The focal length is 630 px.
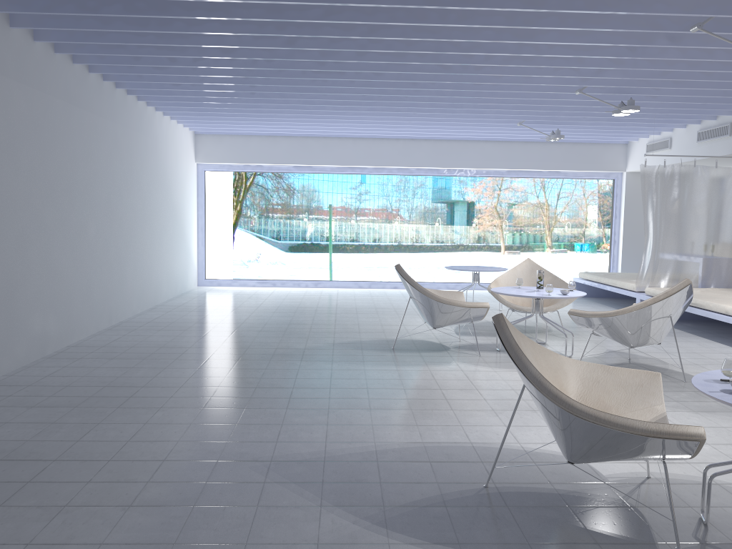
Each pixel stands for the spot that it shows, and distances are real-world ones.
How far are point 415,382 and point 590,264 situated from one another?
29.0 ft

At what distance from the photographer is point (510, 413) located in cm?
379

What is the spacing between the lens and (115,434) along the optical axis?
330 centimetres

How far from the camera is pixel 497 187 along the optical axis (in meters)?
12.1

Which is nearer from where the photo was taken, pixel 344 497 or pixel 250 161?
pixel 344 497

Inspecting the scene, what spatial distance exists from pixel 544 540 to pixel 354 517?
702 millimetres

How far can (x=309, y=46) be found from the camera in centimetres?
492

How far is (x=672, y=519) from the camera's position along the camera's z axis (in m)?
2.27

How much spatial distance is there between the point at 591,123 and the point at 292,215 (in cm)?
572

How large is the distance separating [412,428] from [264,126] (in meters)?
6.89

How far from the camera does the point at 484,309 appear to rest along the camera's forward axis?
5.30 m

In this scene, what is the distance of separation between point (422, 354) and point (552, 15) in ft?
9.17

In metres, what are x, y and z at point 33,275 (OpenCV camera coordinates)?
(-2.57, 0.01, 4.89)

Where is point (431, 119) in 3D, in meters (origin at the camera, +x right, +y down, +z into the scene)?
(0.87, -2.06, 8.45)

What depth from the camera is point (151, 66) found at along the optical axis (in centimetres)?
590

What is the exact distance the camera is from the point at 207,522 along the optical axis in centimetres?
237

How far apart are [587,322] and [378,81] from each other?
3140 millimetres

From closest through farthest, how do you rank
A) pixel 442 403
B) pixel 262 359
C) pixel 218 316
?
pixel 442 403
pixel 262 359
pixel 218 316

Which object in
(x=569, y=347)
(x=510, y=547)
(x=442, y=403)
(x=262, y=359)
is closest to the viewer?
(x=510, y=547)

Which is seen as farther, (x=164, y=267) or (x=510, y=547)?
(x=164, y=267)

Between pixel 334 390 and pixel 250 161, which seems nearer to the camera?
pixel 334 390

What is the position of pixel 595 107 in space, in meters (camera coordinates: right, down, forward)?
(2.70, -1.97, 7.47)

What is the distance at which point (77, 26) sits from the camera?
4508 millimetres
